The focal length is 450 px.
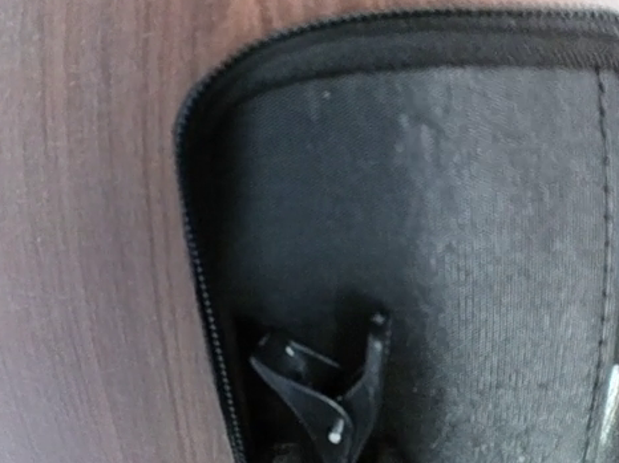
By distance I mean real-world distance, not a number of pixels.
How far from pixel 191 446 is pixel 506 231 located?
0.10 m

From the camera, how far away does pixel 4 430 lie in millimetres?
139

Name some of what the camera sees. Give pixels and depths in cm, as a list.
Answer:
- small black clip (342, 411): 8.1 cm

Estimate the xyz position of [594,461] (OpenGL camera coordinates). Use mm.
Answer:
(67, -55, -81)

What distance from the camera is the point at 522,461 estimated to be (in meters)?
0.09

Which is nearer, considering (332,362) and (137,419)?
(332,362)

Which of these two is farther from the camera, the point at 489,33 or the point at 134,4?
the point at 134,4

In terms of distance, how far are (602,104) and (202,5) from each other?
8.4 cm

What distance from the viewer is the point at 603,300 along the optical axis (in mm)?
75

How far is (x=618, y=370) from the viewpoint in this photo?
0.247ft

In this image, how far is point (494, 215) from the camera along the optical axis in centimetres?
7.8

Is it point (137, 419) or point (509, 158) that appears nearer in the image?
point (509, 158)

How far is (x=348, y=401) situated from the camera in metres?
0.08

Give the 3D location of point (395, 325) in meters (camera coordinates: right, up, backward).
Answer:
(0.017, -0.019, -0.086)

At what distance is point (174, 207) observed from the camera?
0.324 feet

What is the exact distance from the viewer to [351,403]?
0.08m

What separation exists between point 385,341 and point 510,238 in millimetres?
31
